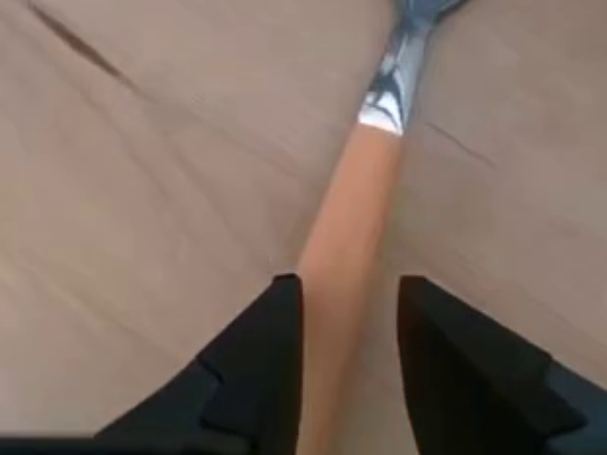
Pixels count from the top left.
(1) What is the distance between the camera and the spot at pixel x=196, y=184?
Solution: 0.13 m.
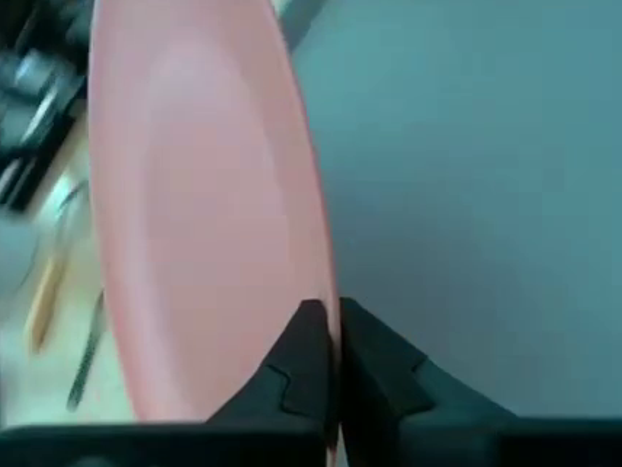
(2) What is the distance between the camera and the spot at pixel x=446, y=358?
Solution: 0.21 m.
